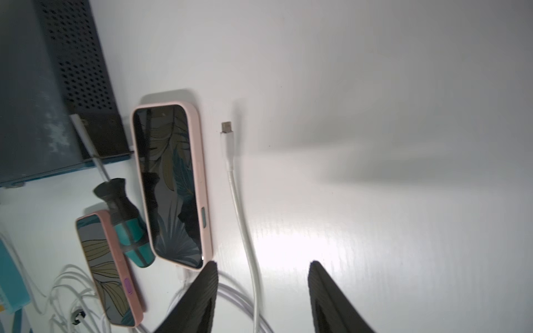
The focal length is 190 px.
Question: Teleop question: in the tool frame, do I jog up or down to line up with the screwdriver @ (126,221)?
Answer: Down

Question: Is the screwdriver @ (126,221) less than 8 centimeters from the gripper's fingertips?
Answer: No

